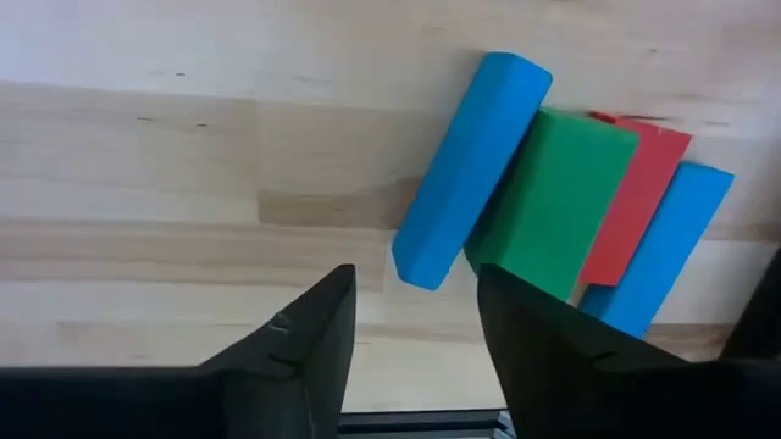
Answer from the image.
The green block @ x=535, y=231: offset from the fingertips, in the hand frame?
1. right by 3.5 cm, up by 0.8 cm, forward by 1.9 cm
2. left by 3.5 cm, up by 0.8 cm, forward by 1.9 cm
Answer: 1
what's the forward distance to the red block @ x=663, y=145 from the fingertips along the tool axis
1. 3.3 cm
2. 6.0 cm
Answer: 1
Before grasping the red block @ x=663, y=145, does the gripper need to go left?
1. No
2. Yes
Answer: 1
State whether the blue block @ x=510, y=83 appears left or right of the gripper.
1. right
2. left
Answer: 1
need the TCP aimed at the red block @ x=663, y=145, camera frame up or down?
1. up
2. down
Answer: 1
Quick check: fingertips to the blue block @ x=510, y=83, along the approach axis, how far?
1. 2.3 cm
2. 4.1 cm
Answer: 1
